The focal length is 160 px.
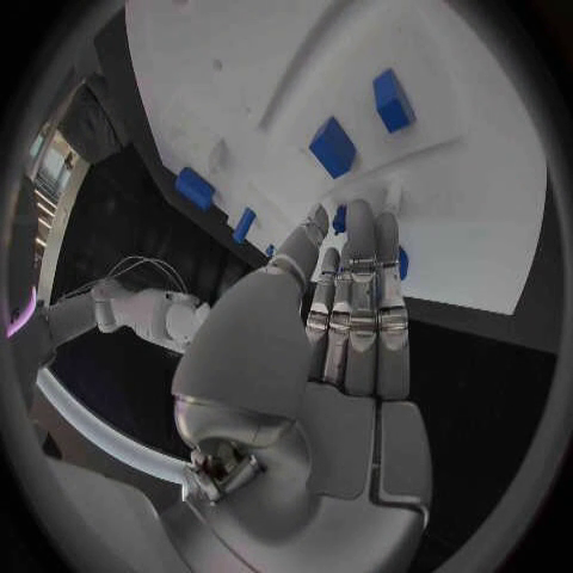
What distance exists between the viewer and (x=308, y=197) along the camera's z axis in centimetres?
14.1

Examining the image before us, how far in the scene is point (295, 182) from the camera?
13.3cm

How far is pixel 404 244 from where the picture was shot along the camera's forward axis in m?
0.118

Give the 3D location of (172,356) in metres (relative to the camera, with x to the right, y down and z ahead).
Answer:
(-0.890, 0.427, 1.019)

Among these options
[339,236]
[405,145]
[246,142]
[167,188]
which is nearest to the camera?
[405,145]

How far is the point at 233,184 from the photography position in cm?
19.0

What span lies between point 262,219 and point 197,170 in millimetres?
120

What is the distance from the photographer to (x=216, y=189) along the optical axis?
225 mm

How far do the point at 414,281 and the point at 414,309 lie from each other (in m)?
0.084

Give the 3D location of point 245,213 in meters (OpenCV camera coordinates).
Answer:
(-0.055, -0.076, 0.196)

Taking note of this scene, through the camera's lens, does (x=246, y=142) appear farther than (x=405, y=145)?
Yes

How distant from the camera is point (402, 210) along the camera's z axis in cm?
9.4

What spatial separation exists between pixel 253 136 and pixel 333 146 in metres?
0.081

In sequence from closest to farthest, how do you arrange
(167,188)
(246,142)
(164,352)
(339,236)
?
(246,142) < (339,236) < (167,188) < (164,352)

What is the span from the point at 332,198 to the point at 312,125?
2.24 inches

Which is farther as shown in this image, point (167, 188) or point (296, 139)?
point (167, 188)

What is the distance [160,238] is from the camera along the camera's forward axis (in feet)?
2.067

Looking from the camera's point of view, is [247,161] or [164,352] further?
[164,352]

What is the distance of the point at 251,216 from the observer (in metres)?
0.197

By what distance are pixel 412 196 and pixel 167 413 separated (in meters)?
1.788

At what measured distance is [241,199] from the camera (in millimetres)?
193

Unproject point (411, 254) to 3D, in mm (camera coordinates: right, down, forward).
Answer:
(112, -24, 122)

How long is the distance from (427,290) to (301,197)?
16.3 centimetres
